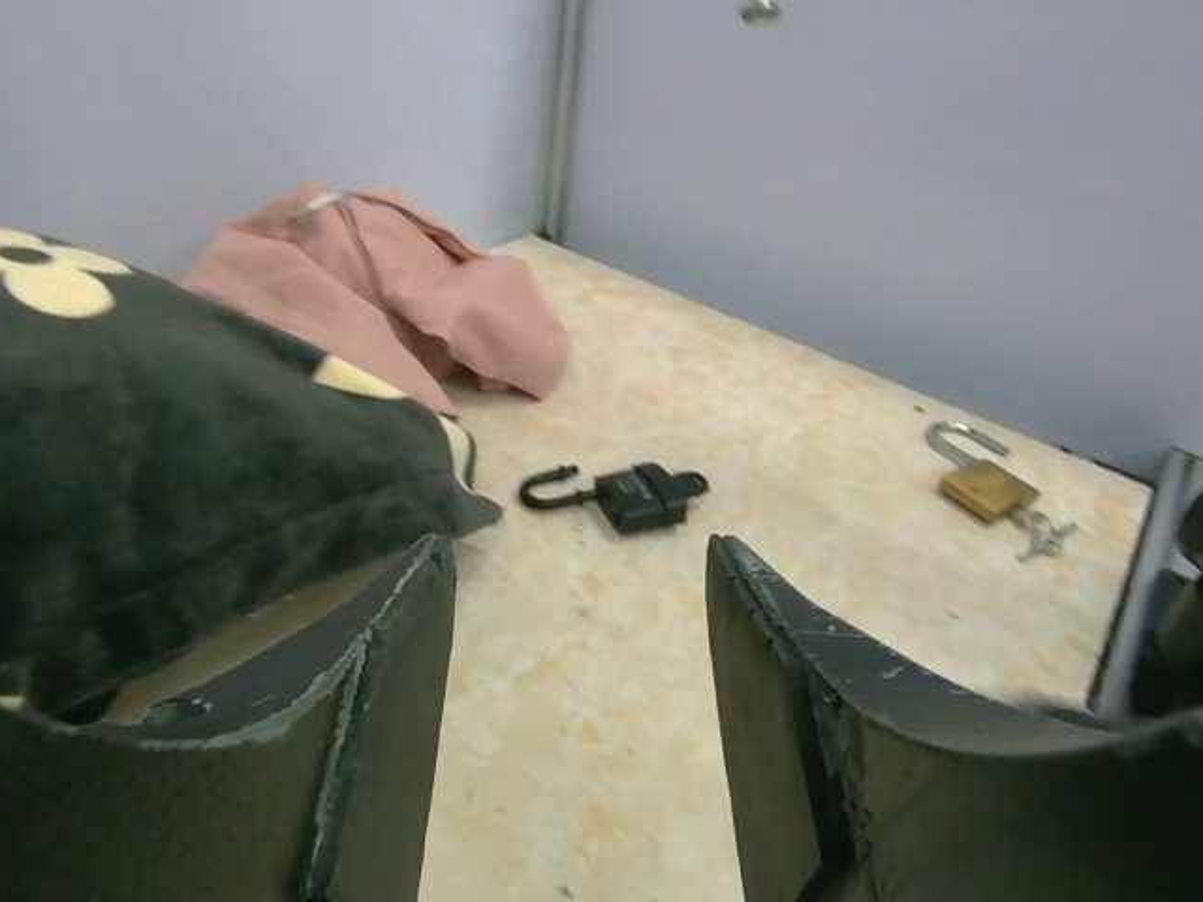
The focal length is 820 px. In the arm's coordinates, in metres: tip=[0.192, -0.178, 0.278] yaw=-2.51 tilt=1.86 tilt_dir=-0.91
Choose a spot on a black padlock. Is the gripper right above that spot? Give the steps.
Black padlock: at (636, 493)
Going straight down, the gripper lands: below the image
Gap right in the image ≈ 0.055 m
Gap up in the image ≈ 0.340 m
Image right, in the arm's axes = (cos(yaw), sin(yaw)) = (cos(-2.51), sin(-2.51)) = (-0.807, -0.590)
Image up, in the arm's axes = (-sin(yaw), cos(yaw)) = (0.590, -0.807)
Move = gap right × image right + gap up × image up = 0.055 × (-0.807, -0.590) + 0.340 × (0.590, -0.807) = (0.156, -0.307) m
Target = tip + move = (0.192, -0.178) + (0.156, -0.307) = (0.348, -0.485) m
Distance to move = √(0.156² + (-0.307)²) = 0.344 m
Lined up (within 0.02 m)? 0.344 ≥ 0.02, so no
